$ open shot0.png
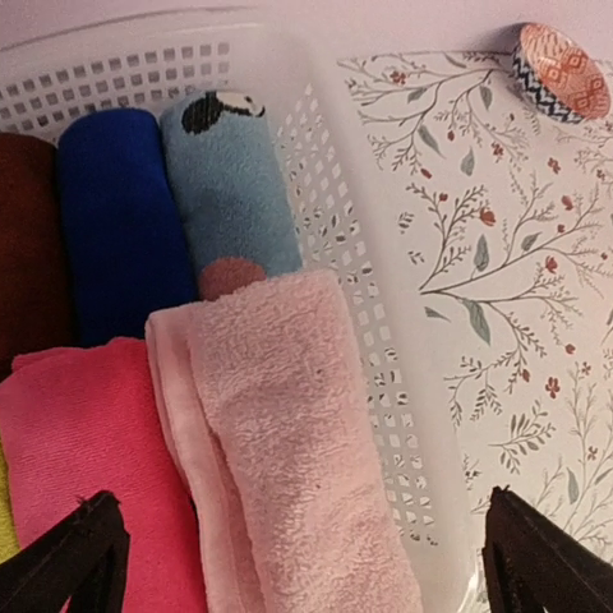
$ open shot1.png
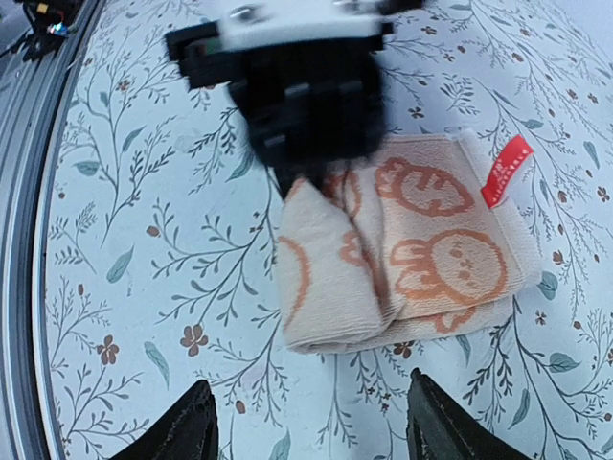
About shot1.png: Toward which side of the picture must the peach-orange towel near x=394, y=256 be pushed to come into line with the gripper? Left.
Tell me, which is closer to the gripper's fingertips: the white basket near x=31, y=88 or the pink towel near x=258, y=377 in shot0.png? The pink towel.
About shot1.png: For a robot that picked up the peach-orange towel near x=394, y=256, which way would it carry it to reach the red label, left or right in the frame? Right.
